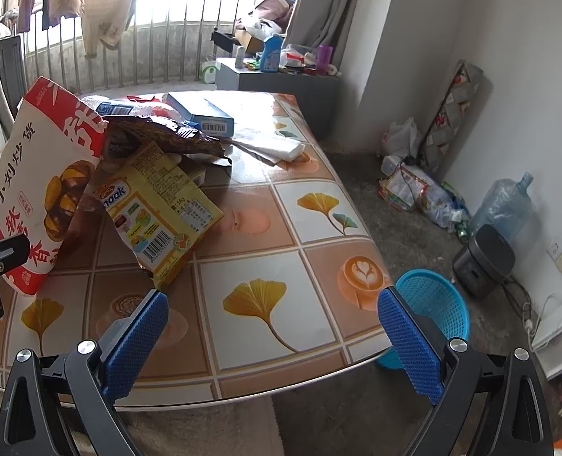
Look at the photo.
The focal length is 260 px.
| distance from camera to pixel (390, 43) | 0.943 meters |
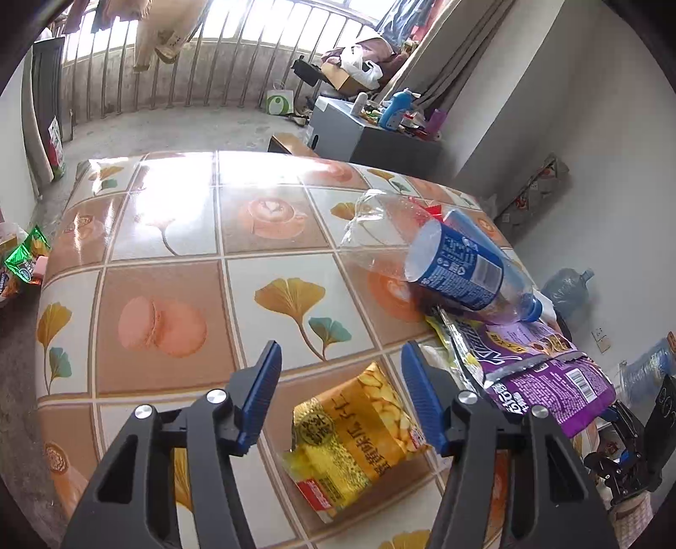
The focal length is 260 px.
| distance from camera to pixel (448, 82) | 0.989 meters |
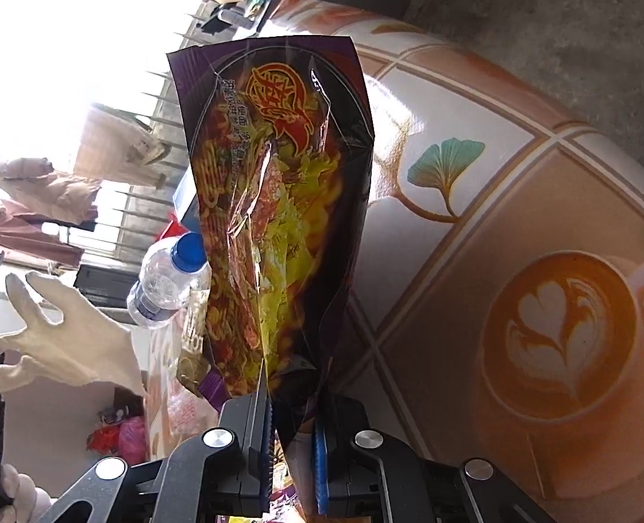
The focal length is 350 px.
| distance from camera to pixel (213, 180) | 0.105 meters |
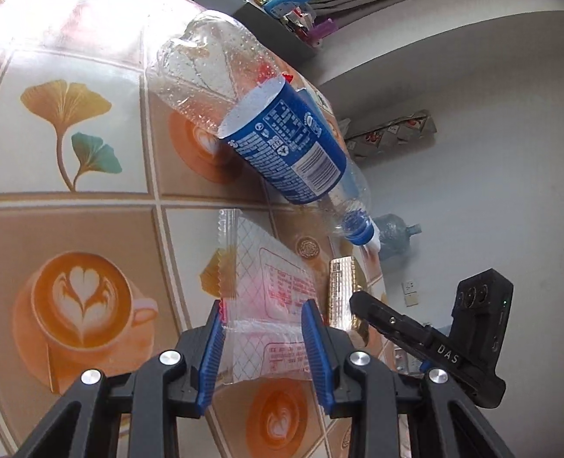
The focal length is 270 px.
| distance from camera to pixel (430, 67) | 1.108 meters |
